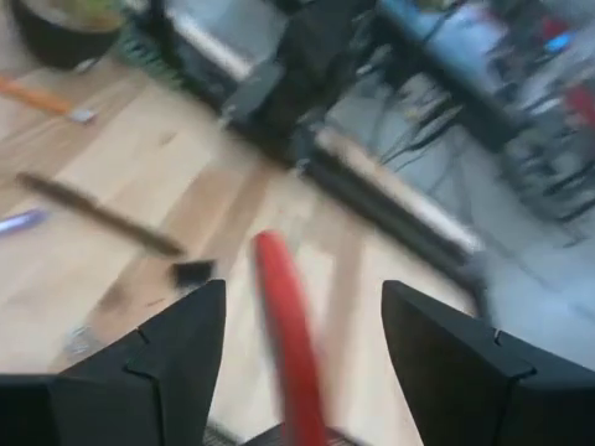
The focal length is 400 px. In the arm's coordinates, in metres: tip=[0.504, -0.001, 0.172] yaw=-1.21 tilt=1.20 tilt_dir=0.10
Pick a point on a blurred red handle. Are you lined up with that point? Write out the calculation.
Blurred red handle: pixel (288, 325)
Going straight down, the gripper lands at: (268, 323)
Offset right in the image ≈ 0.007 m
Offset up in the image ≈ 0.001 m
Image right, in the arm's axes = (cos(yaw), sin(yaw)) = (cos(-1.21), sin(-1.21)) = (0.353, -0.936)
Image up, in the arm's axes = (-sin(yaw), cos(yaw)) = (0.936, 0.353)
Move = offset right · image right + offset up · image up = 0.007 · (0.353, -0.936) + 0.001 · (0.936, 0.353) = (0.003, -0.006) m
Goal = tip + move = (0.504, -0.001) + (0.003, -0.006) = (0.507, -0.007) m
Distance to move = √(0.003² + (-0.006)²) = 0.007 m
Lined up (within 0.02 m)? 0.007 < 0.02, so yes
